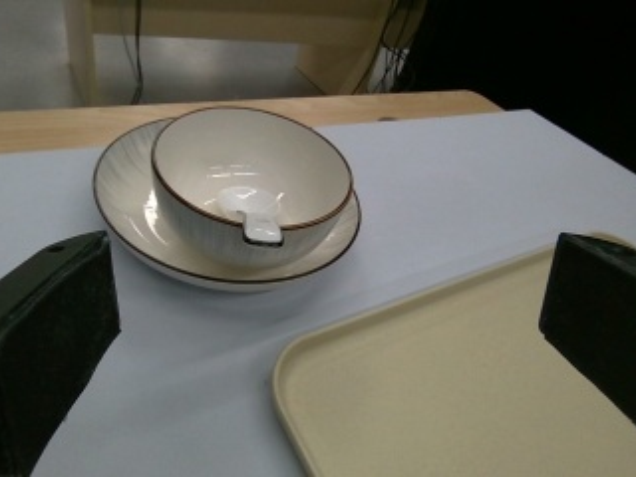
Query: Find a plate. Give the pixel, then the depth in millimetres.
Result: [124, 213], 264 mm
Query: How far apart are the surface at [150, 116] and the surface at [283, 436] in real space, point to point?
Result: ~343 mm
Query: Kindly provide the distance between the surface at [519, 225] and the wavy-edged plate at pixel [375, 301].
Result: Not found
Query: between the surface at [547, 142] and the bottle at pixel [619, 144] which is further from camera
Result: Not in view
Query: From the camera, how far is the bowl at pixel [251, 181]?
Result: ~293 mm
